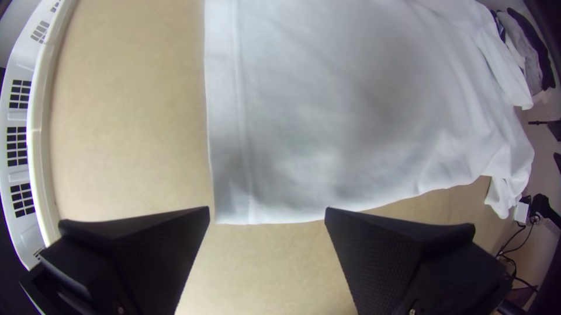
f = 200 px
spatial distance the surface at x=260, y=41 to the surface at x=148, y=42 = 9.2 cm
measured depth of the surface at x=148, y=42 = 12.2 cm
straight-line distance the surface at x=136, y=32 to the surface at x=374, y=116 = 21.1 cm
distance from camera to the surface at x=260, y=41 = 12.8 cm
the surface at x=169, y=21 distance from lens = 12.2 cm
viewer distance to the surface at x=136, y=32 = 12.0 cm
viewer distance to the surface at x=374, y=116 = 13.7 cm
